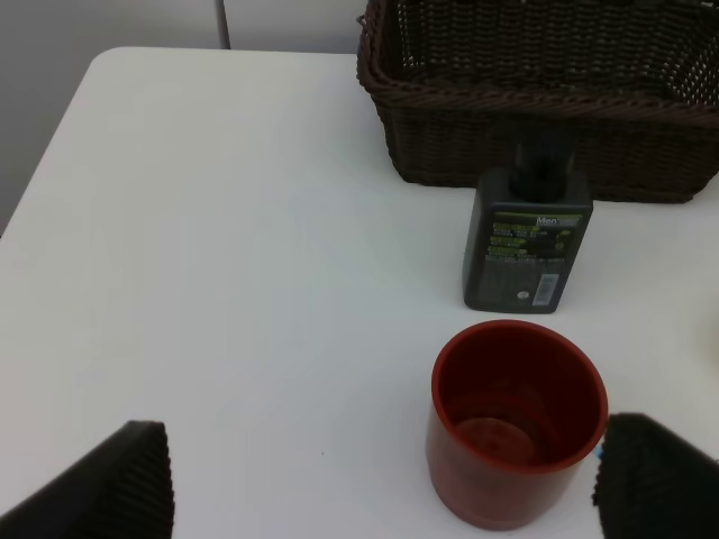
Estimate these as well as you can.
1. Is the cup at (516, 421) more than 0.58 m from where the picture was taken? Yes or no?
No
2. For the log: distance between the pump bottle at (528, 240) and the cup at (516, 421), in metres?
0.104 m
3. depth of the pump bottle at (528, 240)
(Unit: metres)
0.395 m
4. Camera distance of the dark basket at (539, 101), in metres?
0.438 m
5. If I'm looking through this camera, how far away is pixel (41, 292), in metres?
0.460 m
